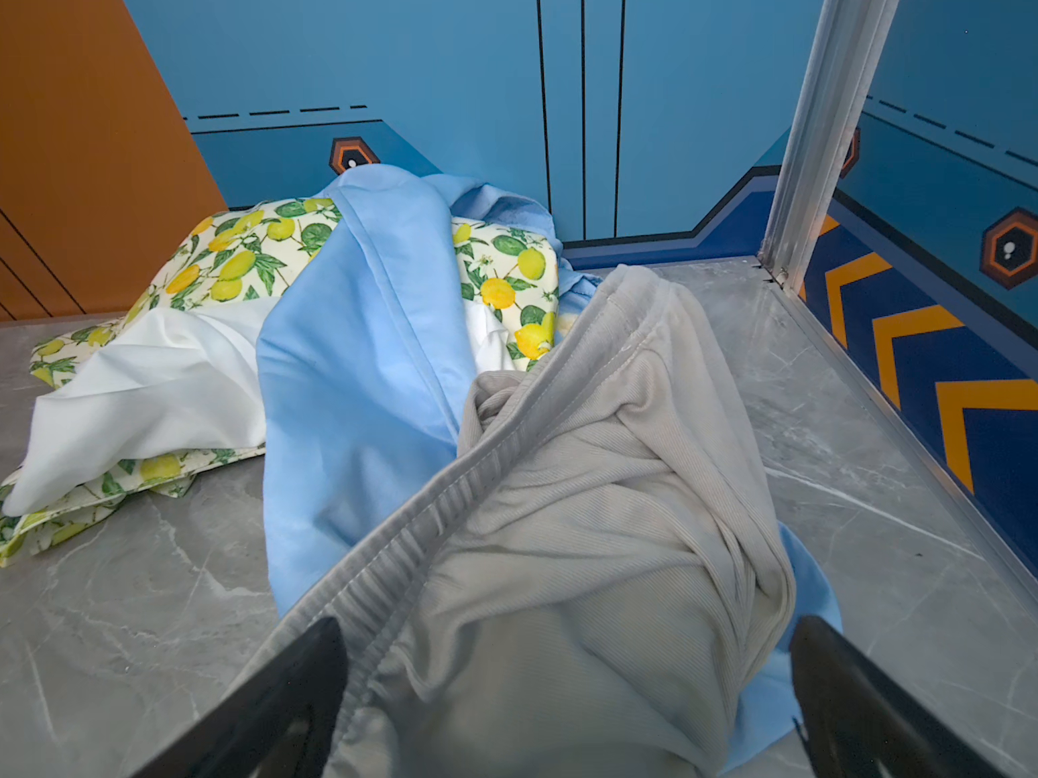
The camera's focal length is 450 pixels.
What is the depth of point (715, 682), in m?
0.161
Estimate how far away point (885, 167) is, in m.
0.390
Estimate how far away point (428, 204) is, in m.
0.316
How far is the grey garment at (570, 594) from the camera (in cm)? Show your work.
Physical span ≈ 13.7 cm
Edges: (430, 481), (732, 725)
Span in the image = √((732 − 430)² + (725 − 481)²) = 388 px
Distance from the camera = focal length × physical span / span in the image = 450 × 13.7 / 388 = 15.9 cm
